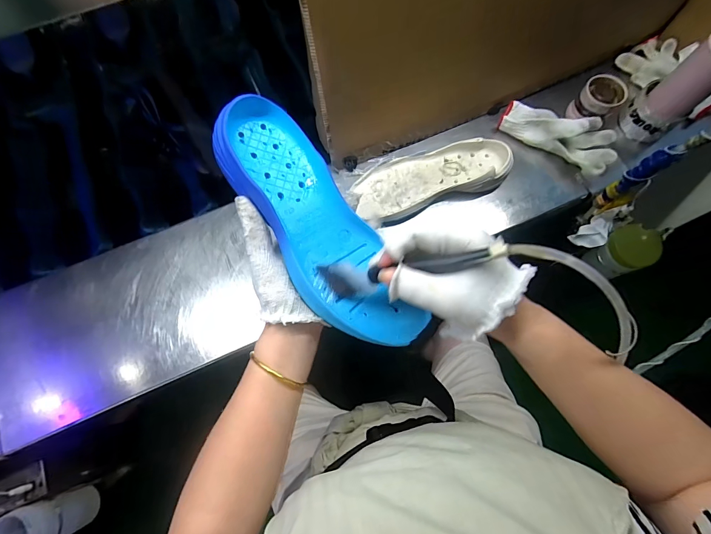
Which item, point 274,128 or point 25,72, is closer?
point 274,128

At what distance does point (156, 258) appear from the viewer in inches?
22.25

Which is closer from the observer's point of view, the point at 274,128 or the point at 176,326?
the point at 274,128

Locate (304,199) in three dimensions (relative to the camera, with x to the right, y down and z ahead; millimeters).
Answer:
(-50, -66, 341)

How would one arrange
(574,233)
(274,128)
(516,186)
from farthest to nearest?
(574,233) > (516,186) > (274,128)

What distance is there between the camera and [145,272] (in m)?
0.558

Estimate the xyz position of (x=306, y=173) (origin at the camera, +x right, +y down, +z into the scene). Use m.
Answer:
(-0.050, -0.093, 0.348)

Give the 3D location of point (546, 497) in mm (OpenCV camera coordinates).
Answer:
(115, 140, 211)

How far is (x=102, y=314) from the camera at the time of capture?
542mm

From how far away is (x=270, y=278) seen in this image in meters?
0.318

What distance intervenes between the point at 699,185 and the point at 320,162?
3.154 feet

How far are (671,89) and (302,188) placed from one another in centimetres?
60.9

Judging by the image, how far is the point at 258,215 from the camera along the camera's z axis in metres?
0.316

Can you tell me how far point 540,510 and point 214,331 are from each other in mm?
462

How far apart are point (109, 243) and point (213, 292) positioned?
0.248 meters

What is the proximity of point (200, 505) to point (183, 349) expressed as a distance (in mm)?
290

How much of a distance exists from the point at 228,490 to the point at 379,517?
138 mm

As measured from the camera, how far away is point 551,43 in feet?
1.997

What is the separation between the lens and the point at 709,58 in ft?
1.593

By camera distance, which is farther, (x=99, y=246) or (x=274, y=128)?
(x=99, y=246)

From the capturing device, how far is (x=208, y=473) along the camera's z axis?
285mm

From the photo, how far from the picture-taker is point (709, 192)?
0.790 m

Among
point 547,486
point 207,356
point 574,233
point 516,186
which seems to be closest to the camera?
point 547,486
